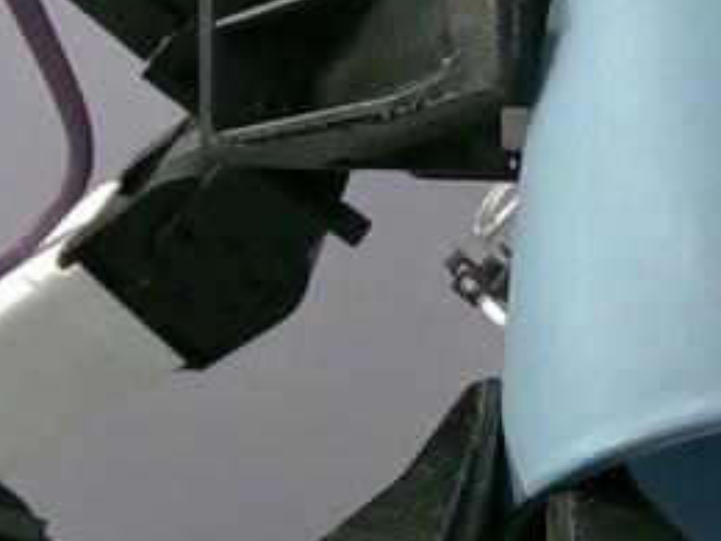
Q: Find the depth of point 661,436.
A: approximately 9.6 cm
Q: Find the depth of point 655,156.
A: approximately 11.3 cm
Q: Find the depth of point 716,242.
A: approximately 10.2 cm
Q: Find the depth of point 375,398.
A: approximately 78.5 cm
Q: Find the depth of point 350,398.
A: approximately 78.3 cm
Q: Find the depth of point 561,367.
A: approximately 10.9 cm
